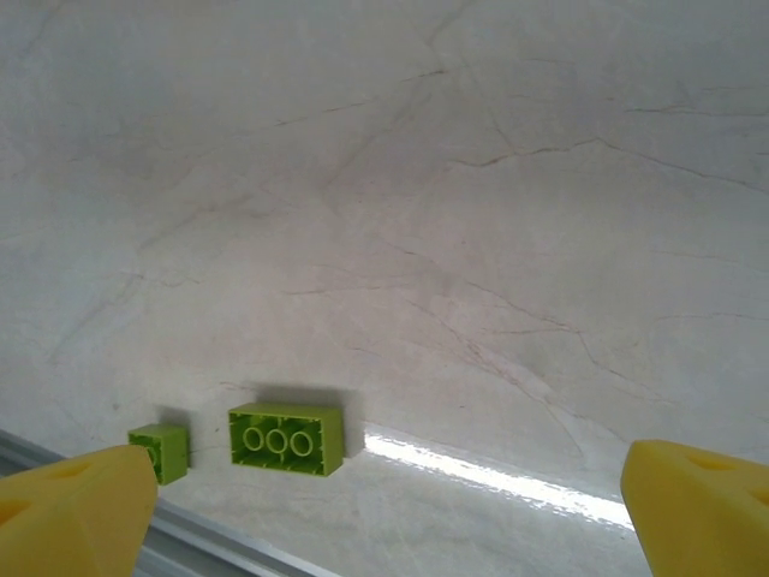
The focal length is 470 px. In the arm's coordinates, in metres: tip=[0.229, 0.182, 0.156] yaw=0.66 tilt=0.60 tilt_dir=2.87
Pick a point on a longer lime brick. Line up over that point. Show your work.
Longer lime brick: at (279, 438)
Spot straight below the gripper: (502, 364)
Error right in the image ≈ -0.122 m
Error up in the image ≈ -0.045 m
Image right, in the arm's axes = (cos(yaw), sin(yaw)) = (cos(0.66), sin(0.66)) = (0.790, 0.613)
Image up, in the arm's axes = (-sin(yaw), cos(yaw)) = (-0.613, 0.790)
Move = error right × image right + error up × image up = -0.122 × (0.790, 0.613) + (-0.045) × (-0.613, 0.790) = (-0.069, -0.110) m
New position = tip + move = (0.229, 0.182) + (-0.069, -0.110) = (0.160, 0.072) m
Length of the move = √((-0.069)² + (-0.110)²) = 0.130 m
Lined up to begin with (within 0.02 m)? 0.130 ≥ 0.02, so no
